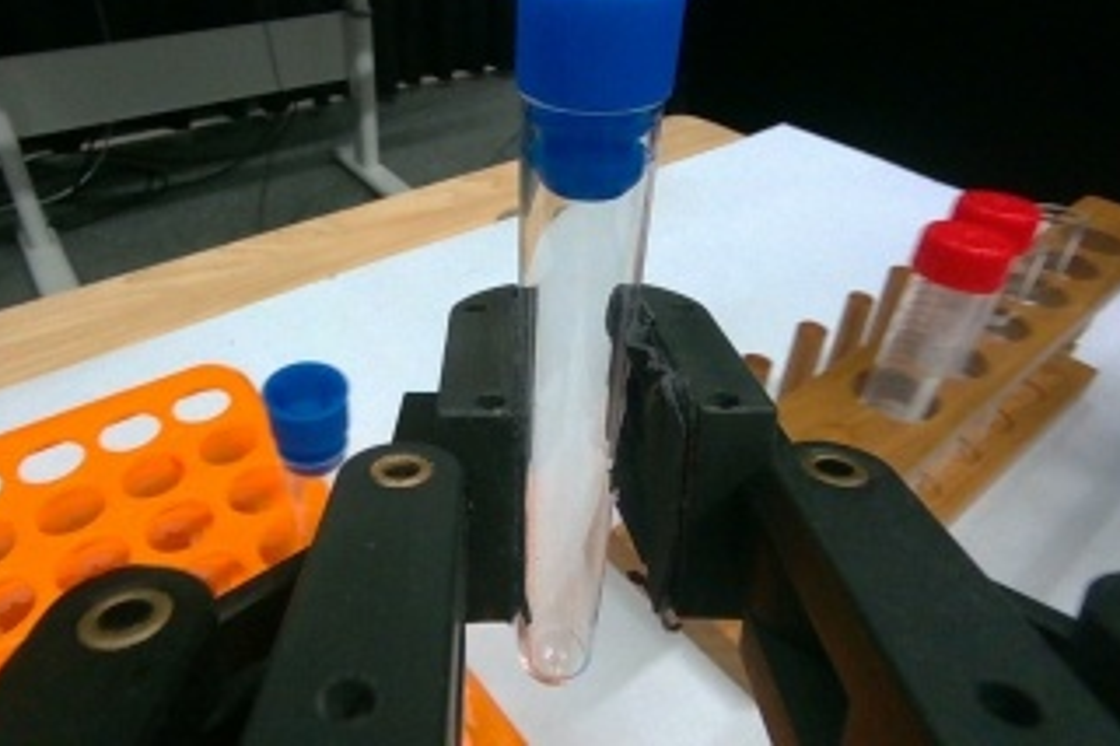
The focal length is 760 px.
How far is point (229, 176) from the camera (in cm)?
187.0
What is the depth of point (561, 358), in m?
0.07
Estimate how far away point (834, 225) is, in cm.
47.0
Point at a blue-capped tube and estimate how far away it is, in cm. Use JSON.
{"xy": [600, 15], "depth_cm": 5.5}
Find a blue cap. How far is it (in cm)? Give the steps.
Pixel: (302, 387)
Endpoints: (301, 362), (312, 473)
Size in pixels = sqrt((312 - 301)^2 + (473 - 362)^2) = 112 px
Real size: about 2.2 cm
Depth = focal length * real size / size in pixels = 760 * 2.2 / 112 = 14.9 cm
